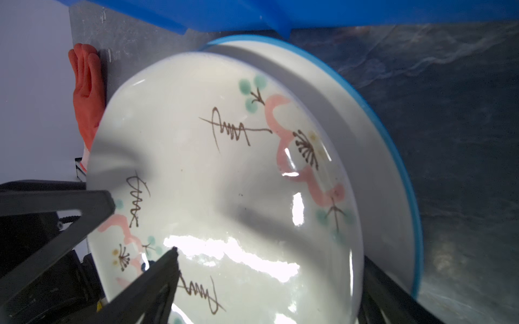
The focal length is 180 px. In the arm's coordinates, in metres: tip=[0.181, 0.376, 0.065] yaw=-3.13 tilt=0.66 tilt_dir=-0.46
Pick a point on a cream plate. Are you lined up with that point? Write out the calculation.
Cream plate: at (215, 161)
Going straight down, the gripper lands at: (274, 244)
Gap right in the image: about -0.043 m
Gap up in the image: about 0.042 m
Image right, in the arm's axes = (cos(yaw), sin(yaw)) = (cos(-3.13), sin(-3.13)) = (-1.000, -0.012)
Image up, in the arm's axes = (-sin(yaw), cos(yaw)) = (0.012, -1.000)
Move = gap right * image right + gap up * image up = -0.043 * (-1.000, -0.012) + 0.042 * (0.012, -1.000) = (0.044, -0.041) m
New position = tip + move = (0.181, 0.376) + (0.044, -0.041) = (0.225, 0.335) m
Length of the move = sqrt(0.044^2 + (-0.041)^2) = 0.060 m
Lined up (within 0.02 m)? 0.060 >= 0.02, so no
